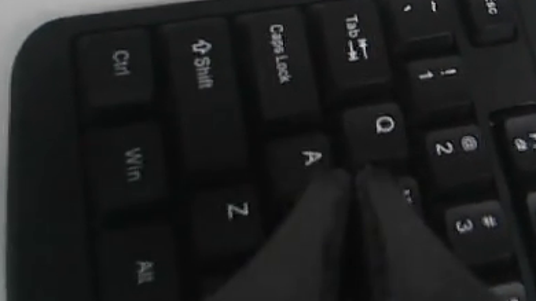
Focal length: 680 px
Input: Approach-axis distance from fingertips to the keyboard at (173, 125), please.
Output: 43 mm.
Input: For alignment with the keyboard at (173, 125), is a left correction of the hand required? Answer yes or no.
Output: Yes.
